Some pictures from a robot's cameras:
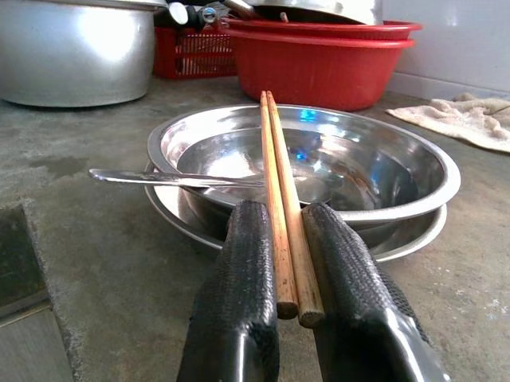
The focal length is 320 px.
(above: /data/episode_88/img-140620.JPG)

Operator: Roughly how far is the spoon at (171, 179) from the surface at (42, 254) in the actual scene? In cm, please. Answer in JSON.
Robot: {"answer_cm": 8.7}
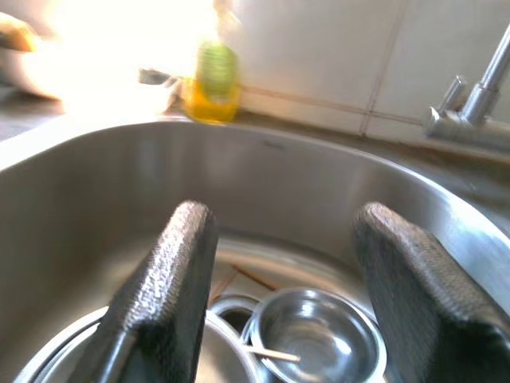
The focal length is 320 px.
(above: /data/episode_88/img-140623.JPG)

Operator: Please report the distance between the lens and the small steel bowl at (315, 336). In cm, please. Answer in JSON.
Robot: {"answer_cm": 38.3}
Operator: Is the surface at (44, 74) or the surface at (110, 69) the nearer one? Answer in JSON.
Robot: {"answer": "surface at (44, 74)"}
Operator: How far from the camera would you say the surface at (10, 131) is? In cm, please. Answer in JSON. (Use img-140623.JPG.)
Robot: {"answer_cm": 32.1}
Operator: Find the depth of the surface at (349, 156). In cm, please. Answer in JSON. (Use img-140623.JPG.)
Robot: {"answer_cm": 42.0}
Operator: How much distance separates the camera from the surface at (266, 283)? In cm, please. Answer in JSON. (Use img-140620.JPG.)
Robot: {"answer_cm": 6.1}
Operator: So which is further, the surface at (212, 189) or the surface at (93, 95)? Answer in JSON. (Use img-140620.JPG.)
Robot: {"answer": "surface at (93, 95)"}
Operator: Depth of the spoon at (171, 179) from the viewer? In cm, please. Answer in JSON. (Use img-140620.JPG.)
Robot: {"answer_cm": 13.6}
